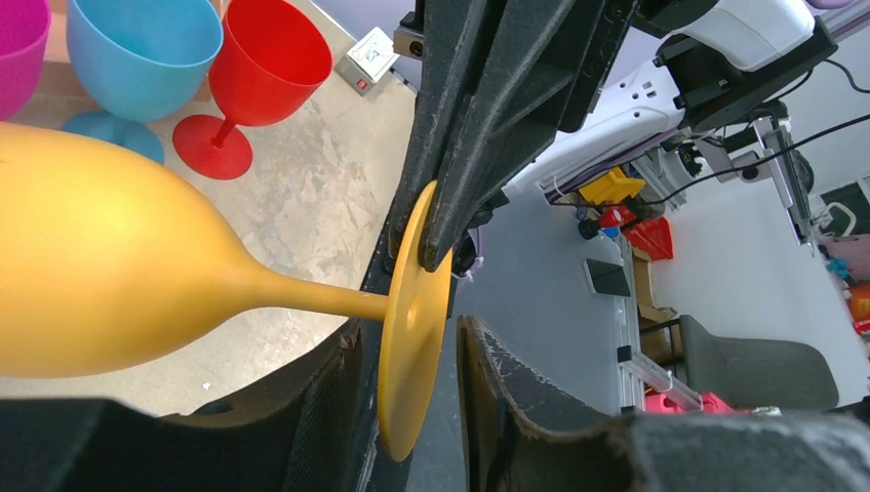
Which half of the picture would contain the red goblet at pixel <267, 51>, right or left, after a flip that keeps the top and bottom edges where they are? right
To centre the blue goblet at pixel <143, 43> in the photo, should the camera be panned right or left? left
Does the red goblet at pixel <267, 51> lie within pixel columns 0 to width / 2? yes
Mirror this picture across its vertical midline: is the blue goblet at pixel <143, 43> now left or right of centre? right
